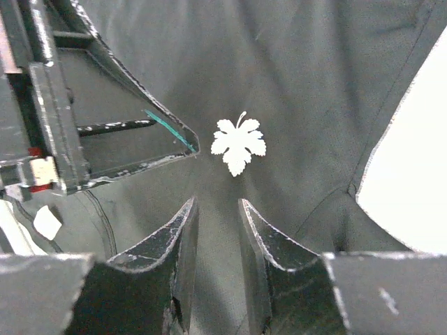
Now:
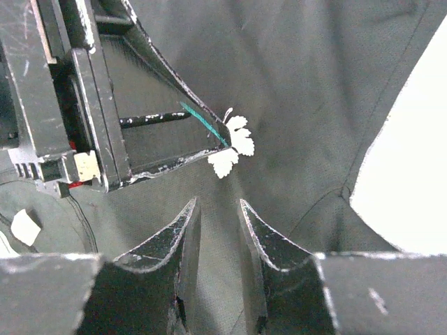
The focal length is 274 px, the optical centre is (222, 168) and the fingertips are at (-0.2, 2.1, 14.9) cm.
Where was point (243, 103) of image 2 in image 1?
[256, 108]
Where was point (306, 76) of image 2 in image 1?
[316, 82]
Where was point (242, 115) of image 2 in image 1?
[255, 118]
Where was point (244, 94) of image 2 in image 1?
[256, 99]
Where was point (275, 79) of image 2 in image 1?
[286, 85]
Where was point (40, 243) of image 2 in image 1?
[60, 238]
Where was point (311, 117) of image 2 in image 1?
[319, 120]
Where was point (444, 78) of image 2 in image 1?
[444, 85]
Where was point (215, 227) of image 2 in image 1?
[228, 223]
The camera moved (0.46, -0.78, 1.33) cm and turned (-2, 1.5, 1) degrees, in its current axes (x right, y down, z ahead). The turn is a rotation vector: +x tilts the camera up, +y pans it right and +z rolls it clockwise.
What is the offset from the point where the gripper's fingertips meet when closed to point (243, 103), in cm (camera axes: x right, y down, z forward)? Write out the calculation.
Same point in image 1: (256, 108)
Lens distortion: small
Corrected for the turn = (256, 108) rotated by (2, -1.5, -1) degrees = (248, 98)
Shift in x = 248 - 243 = 5 px, too small to triangulate
Estimated depth ≈ 18.8 cm
Right of the camera = (x - centre x) * depth / focal length = (243 - 222) * 18.8 / 274 = 1.4 cm
Down from the camera = (y - centre y) * depth / focal length = (103 - 168) * 18.8 / 274 = -4.5 cm
Offset = (right, down, depth) - fingertips = (1.4, -4.5, 18.8) - (-0.2, 2.1, 14.9) = (1.6, -6.6, 3.9) cm
Would closing now pinch that exact spot? no
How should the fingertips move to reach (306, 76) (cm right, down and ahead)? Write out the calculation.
Same point in image 1: (316, 82)
Lens distortion: small
Corrected for the turn = (316, 82) rotated by (2, -1.5, -1) degrees = (308, 71)
Shift in y = 71 - 76 = -5 px, too small to triangulate
Estimated depth ≈ 17.3 cm
Right of the camera = (x - centre x) * depth / focal length = (306 - 222) * 17.3 / 274 = 5.3 cm
Down from the camera = (y - centre y) * depth / focal length = (76 - 168) * 17.3 / 274 = -5.8 cm
Offset = (right, down, depth) - fingertips = (5.3, -5.8, 17.3) - (-0.2, 2.1, 14.9) = (5.5, -7.9, 2.4) cm
Would closing now pinch that exact spot? no
